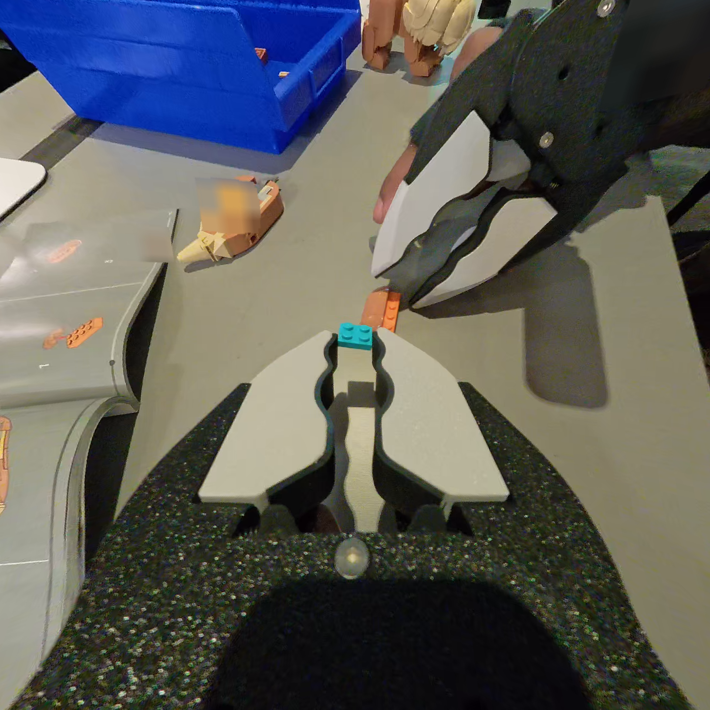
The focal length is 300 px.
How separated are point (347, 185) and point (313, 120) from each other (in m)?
0.122

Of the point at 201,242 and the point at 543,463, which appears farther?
the point at 201,242

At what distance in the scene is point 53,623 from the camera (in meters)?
0.128

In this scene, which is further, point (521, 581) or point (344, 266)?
point (344, 266)

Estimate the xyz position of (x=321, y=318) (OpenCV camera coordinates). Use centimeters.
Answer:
(-2.3, -2.6, 20.8)

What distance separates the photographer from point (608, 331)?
0.193m

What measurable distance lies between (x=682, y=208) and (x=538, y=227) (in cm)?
94.3

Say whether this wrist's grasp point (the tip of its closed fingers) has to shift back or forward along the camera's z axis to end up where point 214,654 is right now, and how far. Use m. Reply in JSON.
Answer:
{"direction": "back", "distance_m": 0.104}

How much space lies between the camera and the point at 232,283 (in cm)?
22.6

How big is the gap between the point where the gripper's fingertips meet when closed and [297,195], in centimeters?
19.1

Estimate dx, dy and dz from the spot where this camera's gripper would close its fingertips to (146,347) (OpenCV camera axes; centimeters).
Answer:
(-14.1, 0.4, 5.8)

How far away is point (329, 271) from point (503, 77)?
141 millimetres

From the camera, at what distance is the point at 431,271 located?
0.731 feet

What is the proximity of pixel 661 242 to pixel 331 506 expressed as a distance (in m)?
0.302

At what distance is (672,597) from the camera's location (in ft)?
0.432

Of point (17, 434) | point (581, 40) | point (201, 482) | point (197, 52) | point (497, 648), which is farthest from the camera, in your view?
point (197, 52)

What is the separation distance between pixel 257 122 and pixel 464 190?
8.91 inches

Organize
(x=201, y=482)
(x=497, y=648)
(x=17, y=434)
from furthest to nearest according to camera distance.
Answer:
(x=17, y=434) > (x=201, y=482) > (x=497, y=648)

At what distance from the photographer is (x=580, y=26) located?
118 millimetres

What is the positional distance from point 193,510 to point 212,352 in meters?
0.155

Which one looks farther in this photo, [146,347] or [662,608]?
[146,347]

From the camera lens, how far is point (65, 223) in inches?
10.37

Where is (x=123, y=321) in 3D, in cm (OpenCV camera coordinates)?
(-14.5, -2.1, 18.6)

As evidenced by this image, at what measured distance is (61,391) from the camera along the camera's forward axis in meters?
0.173

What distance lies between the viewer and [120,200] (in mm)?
277

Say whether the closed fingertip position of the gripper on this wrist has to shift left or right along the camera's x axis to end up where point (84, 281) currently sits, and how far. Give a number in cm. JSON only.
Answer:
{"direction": "left", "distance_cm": 20.0}

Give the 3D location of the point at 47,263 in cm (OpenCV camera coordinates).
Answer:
(-24.6, -7.3, 23.8)
